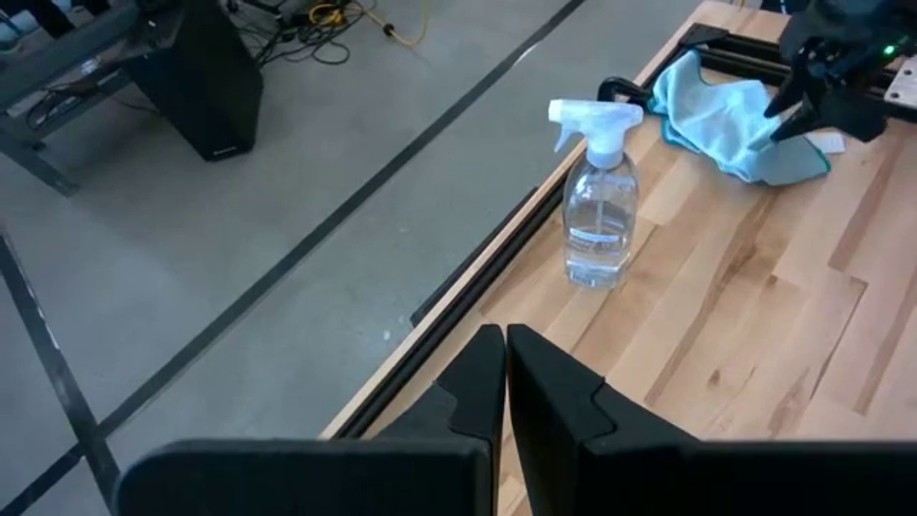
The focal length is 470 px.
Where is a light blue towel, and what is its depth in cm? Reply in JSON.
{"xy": [714, 122], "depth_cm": 66.3}
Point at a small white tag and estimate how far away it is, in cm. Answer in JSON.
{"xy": [826, 141], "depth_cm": 63.9}
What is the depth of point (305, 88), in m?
2.502
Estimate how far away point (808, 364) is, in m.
0.492
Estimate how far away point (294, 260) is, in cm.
185.7
